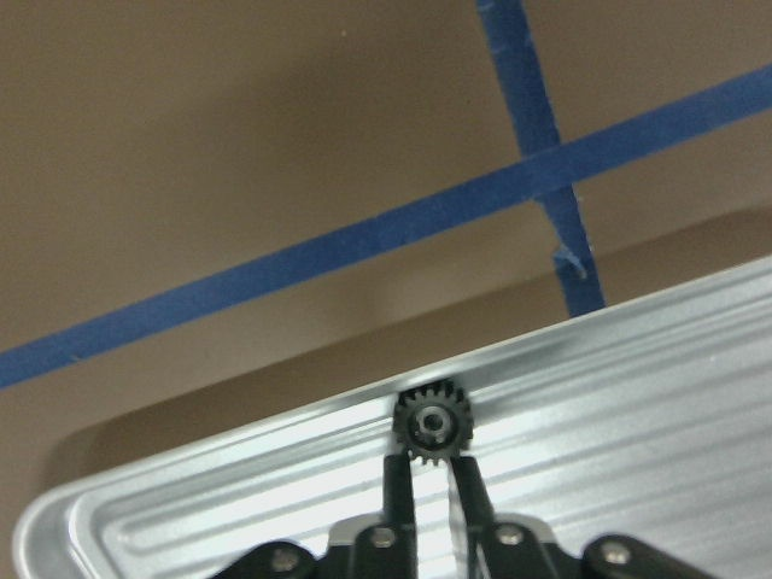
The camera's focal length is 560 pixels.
Checking alignment with the ribbed metal tray at (629, 398): does the arm go left or right? My answer: right.
For the ribbed metal tray at (629, 398), give the up-or-down offset from the gripper's boresight in the wrist image. A rough figure will do. 0.03 metres up in the wrist view.
